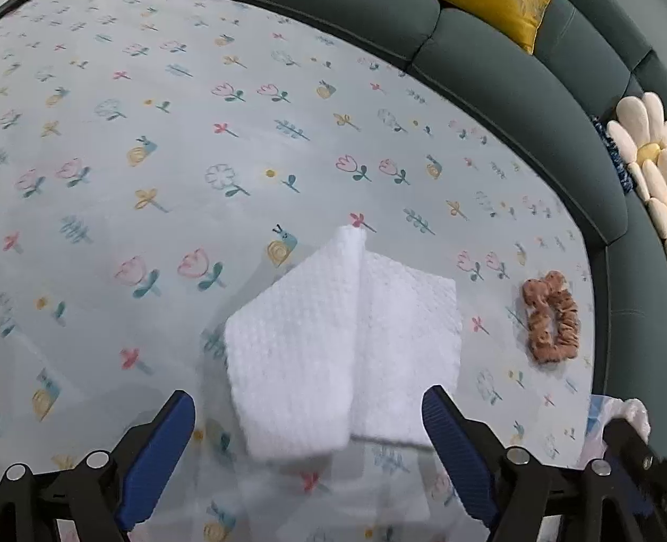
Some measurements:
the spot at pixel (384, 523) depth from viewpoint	13 centimeters.
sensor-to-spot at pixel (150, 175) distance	15 centimeters.
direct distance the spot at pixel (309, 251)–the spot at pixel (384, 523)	15 centimeters.
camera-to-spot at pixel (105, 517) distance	4 centimeters.
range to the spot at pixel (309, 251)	17 centimeters.
